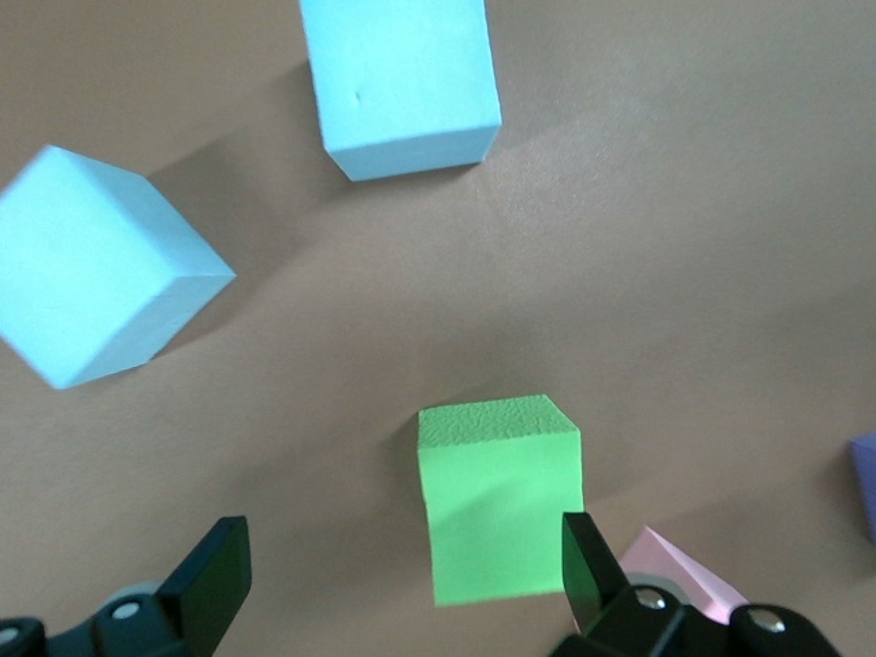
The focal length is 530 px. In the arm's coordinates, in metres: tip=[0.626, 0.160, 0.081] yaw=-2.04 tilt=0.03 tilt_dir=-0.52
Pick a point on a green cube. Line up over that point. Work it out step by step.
Green cube: pixel (501, 497)
Going straight down, the gripper lands at: (416, 441)
Offset right in the picture ≈ 0.034 m
Offset up in the picture ≈ -0.004 m
Picture right, in the arm's axes = (cos(yaw), sin(yaw)) = (cos(-2.04), sin(-2.04)) = (-0.452, -0.892)
Picture up, in the arm's axes = (-sin(yaw), cos(yaw)) = (0.892, -0.452)
Move = offset right · picture right + offset up · picture up = 0.034 · (-0.452, -0.892) + (-0.004) · (0.892, -0.452) = (-0.019, -0.029) m
Target = tip + move = (0.626, 0.160) + (-0.019, -0.029) = (0.607, 0.131) m
Distance to move = √((-0.019)² + (-0.029)²) = 0.035 m
Already lined up (within 0.02 m)? 0.035 ≥ 0.02, so no
